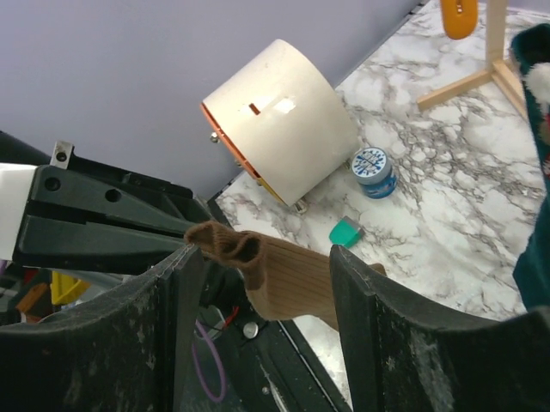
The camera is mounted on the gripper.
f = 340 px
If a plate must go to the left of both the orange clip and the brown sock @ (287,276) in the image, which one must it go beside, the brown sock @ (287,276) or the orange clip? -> The brown sock.
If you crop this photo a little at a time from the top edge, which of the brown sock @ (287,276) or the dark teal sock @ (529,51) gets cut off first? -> The dark teal sock.
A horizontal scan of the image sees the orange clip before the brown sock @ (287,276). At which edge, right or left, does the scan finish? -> Left.
